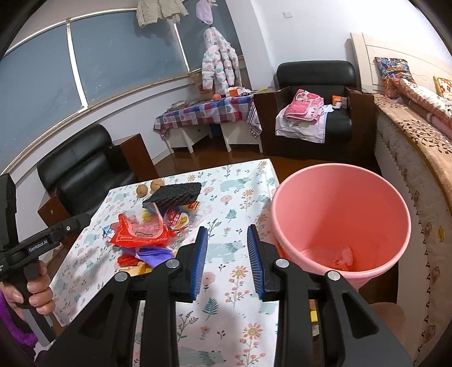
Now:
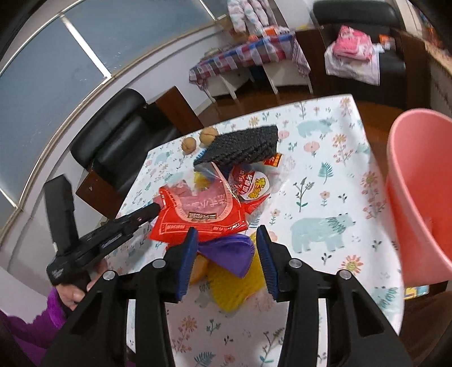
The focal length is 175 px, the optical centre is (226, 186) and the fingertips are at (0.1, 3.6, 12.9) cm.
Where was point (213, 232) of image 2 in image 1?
[148, 242]
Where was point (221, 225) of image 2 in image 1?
[154, 240]
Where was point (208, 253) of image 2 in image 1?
[145, 259]
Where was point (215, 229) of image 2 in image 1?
[150, 241]
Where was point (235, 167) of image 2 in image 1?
[169, 208]
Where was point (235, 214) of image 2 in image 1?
[163, 235]
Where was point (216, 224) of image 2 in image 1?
[151, 239]
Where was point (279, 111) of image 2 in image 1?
[210, 172]
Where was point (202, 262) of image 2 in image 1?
[141, 264]
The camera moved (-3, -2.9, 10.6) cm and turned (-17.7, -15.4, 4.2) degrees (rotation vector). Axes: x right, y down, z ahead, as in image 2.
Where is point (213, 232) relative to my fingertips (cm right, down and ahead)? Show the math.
In image 1: (148, 242)
Lens distortion: too large to triangulate
Depth by eye ≈ 14.6 cm
Right of the camera ≈ -1.1 cm
Down from the camera ≈ 4.0 cm
Offset = (right, down, depth) − fingertips = (-1.1, 4.0, 14.6) − (0.1, 3.6, 12.9) = (-1.2, 0.4, 1.7) cm
Between the fingers? no
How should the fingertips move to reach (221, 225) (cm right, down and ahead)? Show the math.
In image 1: (154, 240)
Lens distortion: too large to triangulate
Depth by eye ≈ 15.4 cm
Right of the camera ≈ -0.5 cm
Down from the camera ≈ 3.6 cm
Offset = (right, down, depth) − fingertips = (-0.5, 3.6, 15.4) − (0.1, 3.6, 12.9) = (-0.6, 0.0, 2.5) cm
Between the fingers? no
